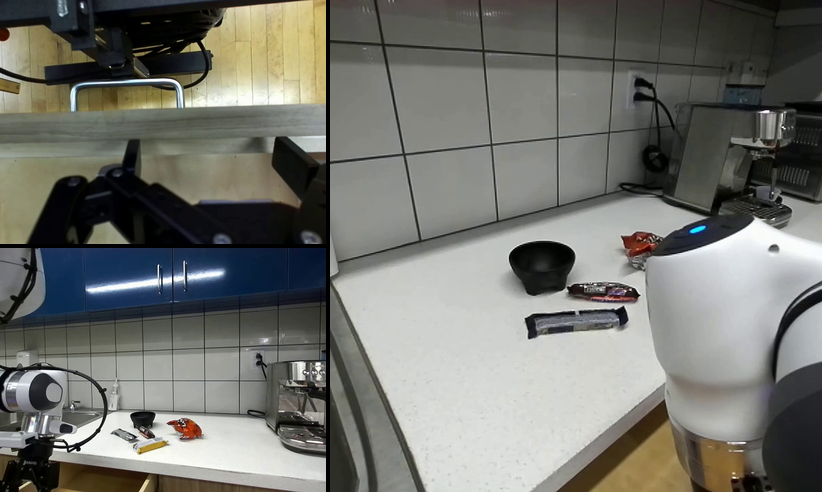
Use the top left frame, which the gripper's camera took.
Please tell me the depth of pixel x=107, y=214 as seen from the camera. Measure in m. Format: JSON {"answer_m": 0.109}
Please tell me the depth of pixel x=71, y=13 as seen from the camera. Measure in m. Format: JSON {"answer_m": 0.139}
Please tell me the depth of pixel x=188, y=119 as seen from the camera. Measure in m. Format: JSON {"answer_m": 0.158}
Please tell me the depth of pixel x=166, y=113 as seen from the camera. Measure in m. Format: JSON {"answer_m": 0.158}
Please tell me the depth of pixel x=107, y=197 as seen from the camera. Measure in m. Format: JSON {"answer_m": 0.106}
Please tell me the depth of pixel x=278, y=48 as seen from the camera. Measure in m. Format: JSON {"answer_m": 0.933}
